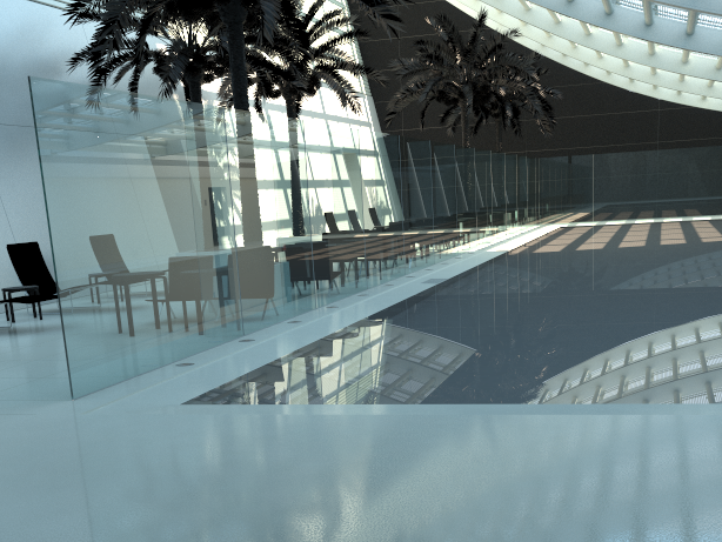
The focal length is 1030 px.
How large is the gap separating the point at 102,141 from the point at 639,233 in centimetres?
2569

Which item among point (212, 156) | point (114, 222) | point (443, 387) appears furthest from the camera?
point (212, 156)

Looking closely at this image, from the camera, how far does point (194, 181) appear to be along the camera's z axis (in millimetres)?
11580

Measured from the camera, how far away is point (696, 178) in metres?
42.0

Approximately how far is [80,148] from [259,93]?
62.7ft

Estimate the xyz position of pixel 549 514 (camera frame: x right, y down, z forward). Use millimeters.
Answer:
(930, 1180, 4917)

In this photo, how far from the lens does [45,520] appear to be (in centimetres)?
530

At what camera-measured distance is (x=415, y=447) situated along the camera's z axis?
646cm

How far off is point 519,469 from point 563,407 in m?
1.91

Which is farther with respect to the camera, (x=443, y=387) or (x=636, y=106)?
(x=636, y=106)

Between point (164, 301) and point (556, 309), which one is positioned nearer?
point (164, 301)

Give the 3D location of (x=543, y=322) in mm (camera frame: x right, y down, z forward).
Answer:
(2224, 633, 12626)

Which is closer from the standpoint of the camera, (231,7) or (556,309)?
(556,309)

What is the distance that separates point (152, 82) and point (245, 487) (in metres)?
21.6

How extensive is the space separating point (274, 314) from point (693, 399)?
23.2 ft

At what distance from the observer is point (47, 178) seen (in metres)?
8.82

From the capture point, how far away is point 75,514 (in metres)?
5.38

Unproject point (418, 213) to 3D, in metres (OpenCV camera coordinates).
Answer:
(1.18, -1.14, 22.05)

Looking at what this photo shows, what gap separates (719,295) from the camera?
568 inches

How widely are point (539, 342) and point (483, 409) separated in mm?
3495

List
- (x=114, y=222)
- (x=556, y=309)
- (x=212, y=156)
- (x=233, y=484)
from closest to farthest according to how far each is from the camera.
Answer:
(x=233, y=484), (x=114, y=222), (x=212, y=156), (x=556, y=309)

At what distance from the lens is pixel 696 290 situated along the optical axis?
1520 centimetres

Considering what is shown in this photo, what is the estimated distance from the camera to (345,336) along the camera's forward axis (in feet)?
40.7
